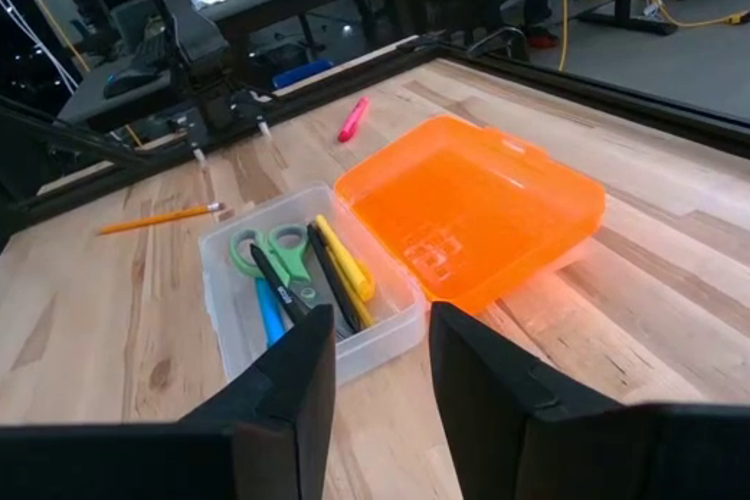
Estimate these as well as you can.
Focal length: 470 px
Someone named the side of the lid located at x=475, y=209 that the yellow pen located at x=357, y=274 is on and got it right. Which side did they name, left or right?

left

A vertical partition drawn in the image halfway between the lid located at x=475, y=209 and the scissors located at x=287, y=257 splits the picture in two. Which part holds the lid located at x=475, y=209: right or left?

right

